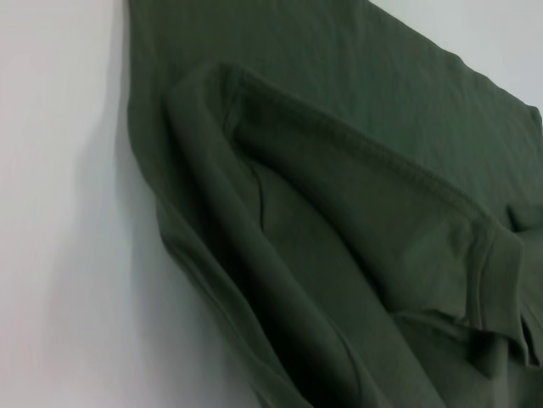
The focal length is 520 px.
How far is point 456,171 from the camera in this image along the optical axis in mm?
443

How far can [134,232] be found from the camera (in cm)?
23.3

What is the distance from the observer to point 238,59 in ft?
1.04

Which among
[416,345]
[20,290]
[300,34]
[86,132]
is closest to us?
[20,290]

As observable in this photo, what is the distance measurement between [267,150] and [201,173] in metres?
0.05

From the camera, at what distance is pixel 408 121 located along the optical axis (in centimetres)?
42.7

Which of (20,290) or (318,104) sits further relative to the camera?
(318,104)

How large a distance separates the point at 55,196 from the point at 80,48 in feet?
0.27

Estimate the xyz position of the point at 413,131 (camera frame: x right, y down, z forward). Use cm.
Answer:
(12.1, -6.3, 42.6)

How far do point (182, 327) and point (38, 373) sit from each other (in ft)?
0.20

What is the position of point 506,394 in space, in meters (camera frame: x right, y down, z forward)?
(0.165, 0.128, 0.358)

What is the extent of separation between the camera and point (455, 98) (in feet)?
1.64

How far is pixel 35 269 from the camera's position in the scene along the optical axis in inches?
7.89

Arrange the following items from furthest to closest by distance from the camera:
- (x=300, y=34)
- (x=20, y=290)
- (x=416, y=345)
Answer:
(x=300, y=34), (x=416, y=345), (x=20, y=290)

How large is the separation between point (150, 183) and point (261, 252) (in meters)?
0.06

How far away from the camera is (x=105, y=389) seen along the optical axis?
20.0 centimetres

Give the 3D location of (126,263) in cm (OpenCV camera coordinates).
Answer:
(-6.0, 2.4, 22.5)

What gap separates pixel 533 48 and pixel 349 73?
19.01 inches

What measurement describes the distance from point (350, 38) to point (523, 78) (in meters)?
0.36

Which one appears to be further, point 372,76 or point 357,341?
point 372,76

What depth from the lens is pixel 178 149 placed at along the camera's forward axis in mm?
262

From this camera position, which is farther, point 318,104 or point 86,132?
point 318,104

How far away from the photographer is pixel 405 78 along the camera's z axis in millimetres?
452
